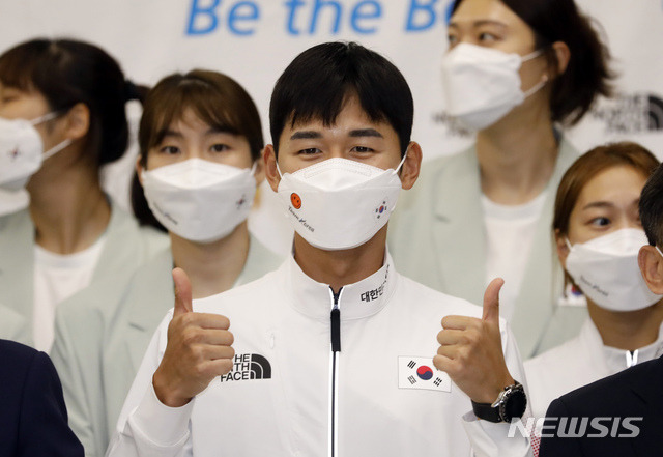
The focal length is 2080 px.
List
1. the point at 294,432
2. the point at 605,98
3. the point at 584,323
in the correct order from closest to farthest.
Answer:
1. the point at 294,432
2. the point at 584,323
3. the point at 605,98

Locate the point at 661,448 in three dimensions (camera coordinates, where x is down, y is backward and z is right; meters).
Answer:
(0.40, -3.76, 0.60)

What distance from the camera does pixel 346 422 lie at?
4371 millimetres

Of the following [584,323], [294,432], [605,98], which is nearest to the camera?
[294,432]

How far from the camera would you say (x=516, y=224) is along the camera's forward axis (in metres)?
7.17

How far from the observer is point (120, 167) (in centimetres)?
773

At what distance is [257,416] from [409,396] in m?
0.33

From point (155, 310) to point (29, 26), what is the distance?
1697 millimetres

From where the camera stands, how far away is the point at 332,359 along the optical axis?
14.7 feet

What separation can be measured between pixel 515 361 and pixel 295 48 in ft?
10.6

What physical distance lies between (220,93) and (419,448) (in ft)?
7.61

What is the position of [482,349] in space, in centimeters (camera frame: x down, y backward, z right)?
(24, -405, 29)

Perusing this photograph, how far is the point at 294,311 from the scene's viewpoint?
4.64 meters

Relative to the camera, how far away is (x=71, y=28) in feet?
25.4

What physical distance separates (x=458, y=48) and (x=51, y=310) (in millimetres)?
1679

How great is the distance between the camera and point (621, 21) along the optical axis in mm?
7305

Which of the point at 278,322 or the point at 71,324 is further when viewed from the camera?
the point at 71,324

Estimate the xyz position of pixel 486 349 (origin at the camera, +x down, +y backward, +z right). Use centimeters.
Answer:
(24, -407, 30)

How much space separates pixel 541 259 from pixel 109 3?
198cm

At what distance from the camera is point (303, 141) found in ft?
15.0

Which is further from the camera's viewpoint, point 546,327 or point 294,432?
point 546,327

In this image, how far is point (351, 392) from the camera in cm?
441

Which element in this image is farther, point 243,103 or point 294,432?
point 243,103
